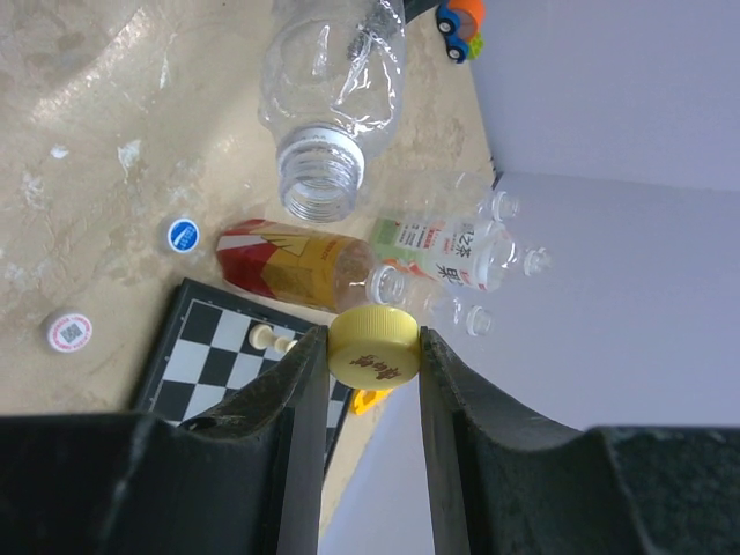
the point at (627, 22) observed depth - 26.0 in
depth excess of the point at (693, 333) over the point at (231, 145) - 10.9 in
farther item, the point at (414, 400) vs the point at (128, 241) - the point at (128, 241)
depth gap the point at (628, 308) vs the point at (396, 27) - 22.1 in
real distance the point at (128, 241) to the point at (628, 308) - 28.8 in
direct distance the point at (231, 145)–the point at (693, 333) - 27.9 in
